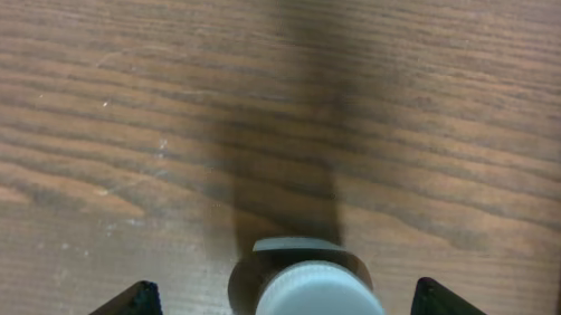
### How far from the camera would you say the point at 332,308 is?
Approximately 0.077 m.

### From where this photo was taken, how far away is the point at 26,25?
Approximately 0.207 m.

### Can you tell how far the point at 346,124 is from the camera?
Approximately 0.202 m.

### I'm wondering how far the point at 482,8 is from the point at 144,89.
Approximately 0.202 m.

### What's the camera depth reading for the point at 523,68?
Approximately 0.212 m.

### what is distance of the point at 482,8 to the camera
Approximately 0.217 m.

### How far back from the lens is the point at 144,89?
Approximately 0.202 m.

